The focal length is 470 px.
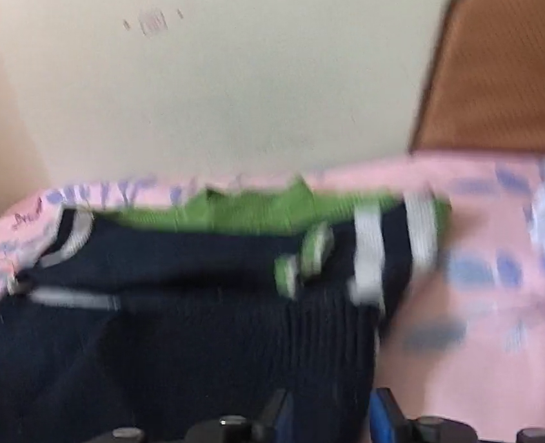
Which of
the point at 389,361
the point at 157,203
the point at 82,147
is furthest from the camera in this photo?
the point at 82,147

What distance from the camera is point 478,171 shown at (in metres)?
0.408

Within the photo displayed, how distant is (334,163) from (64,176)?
0.430 meters

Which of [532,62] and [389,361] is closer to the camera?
[389,361]

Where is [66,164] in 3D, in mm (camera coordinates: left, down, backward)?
(314, -94, -684)

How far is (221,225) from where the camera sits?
44.8 cm

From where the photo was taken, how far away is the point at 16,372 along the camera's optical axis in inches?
12.53

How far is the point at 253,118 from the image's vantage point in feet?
1.751

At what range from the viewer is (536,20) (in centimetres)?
34.8

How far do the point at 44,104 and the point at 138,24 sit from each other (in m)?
0.221

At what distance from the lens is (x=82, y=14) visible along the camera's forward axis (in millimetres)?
541

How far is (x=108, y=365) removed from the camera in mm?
290

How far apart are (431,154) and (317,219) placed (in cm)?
15.4

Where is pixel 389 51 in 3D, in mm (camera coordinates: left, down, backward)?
(-108, -168, -437)

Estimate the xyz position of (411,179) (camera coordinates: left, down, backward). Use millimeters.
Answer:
(-127, -40, -432)

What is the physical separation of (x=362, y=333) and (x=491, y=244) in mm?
128

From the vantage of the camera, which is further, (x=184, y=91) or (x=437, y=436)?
(x=184, y=91)

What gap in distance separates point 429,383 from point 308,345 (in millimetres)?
69

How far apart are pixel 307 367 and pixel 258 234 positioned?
0.466 ft

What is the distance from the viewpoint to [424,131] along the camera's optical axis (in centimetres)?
45.3

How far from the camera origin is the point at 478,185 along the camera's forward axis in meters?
0.388

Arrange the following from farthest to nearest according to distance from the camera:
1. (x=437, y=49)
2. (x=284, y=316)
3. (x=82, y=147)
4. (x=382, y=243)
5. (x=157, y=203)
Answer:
1. (x=82, y=147)
2. (x=157, y=203)
3. (x=437, y=49)
4. (x=382, y=243)
5. (x=284, y=316)

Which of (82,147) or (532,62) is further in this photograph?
(82,147)
